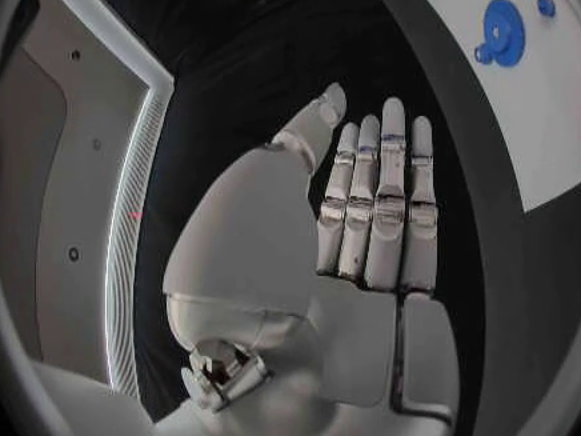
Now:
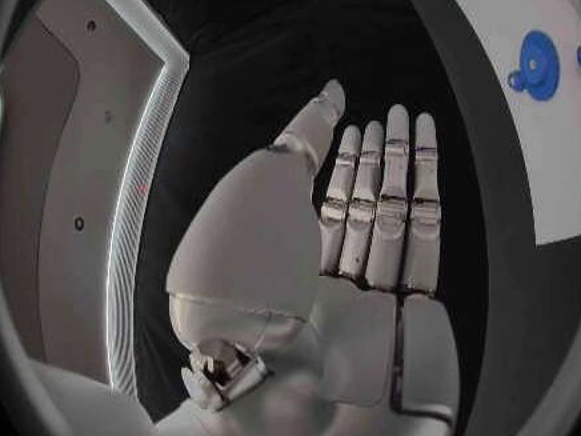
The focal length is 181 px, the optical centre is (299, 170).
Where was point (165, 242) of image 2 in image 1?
[161, 265]
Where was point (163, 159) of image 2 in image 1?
[153, 182]
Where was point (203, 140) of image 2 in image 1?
[191, 160]
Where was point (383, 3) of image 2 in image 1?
[359, 6]
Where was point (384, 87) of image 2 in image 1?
[364, 87]
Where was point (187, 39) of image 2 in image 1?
[171, 61]
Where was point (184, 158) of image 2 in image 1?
[174, 179]
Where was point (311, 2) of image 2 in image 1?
[289, 13]
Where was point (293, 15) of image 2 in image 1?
[273, 28]
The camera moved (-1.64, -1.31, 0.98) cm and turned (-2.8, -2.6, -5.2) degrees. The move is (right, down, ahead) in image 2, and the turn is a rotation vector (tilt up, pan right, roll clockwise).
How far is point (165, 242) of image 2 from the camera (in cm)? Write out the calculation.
Same point in image 1: (161, 265)
Lens distortion: too large to triangulate
Depth by eye ~ 97.9 cm
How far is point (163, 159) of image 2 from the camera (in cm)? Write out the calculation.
Same point in image 1: (153, 182)
Lens distortion: too large to triangulate
Depth by eye ~ 124.7 cm
